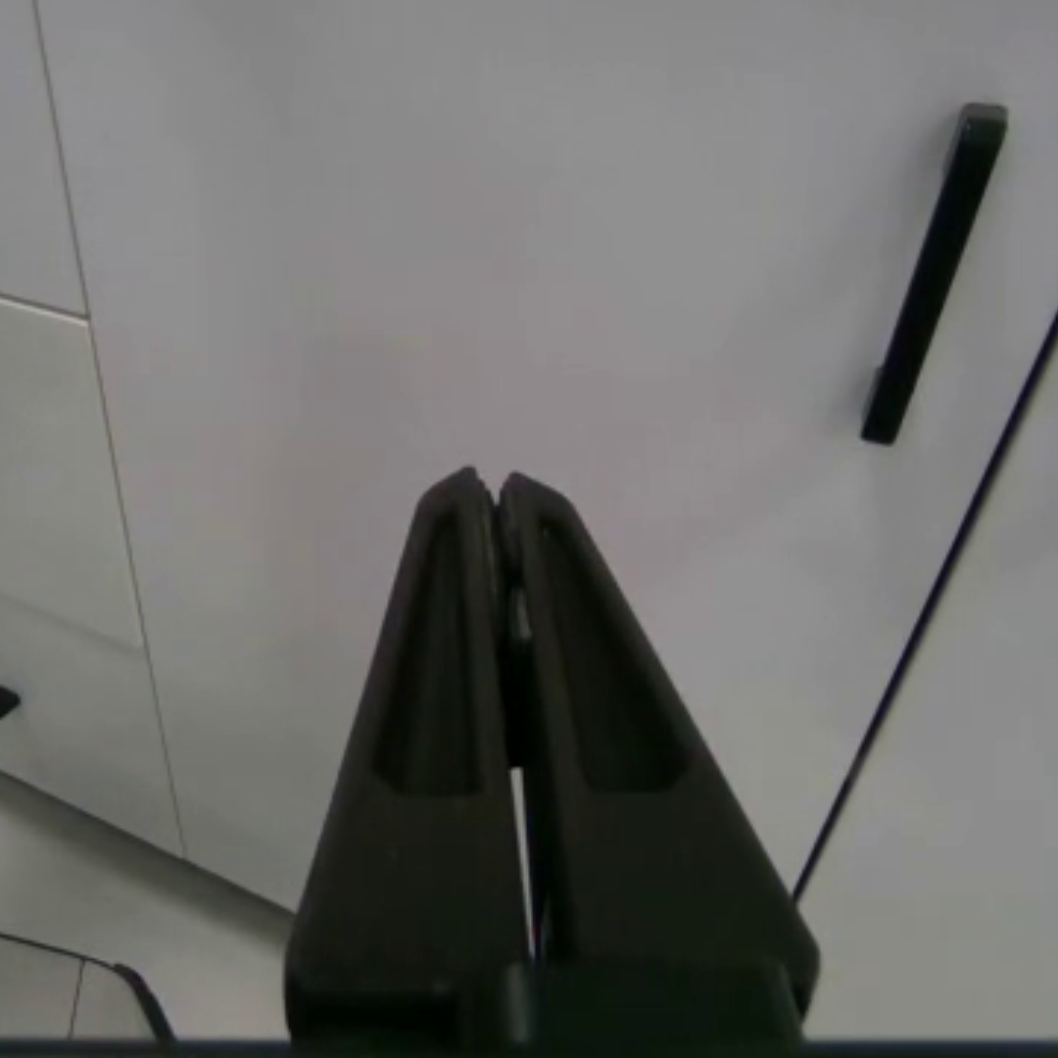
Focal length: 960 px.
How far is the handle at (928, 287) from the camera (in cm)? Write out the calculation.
Physical span ≈ 9.5 cm
Edge pixels: (878, 441), (989, 106)
Span in the image = √((989 − 878)² + (441 − 106)²) = 353 px
Distance from the camera = focal length × physical span / span in the image = 960 × 9.5 / 353 = 25.8 cm
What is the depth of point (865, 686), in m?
0.37
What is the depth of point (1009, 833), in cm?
37.1
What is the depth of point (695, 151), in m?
0.30
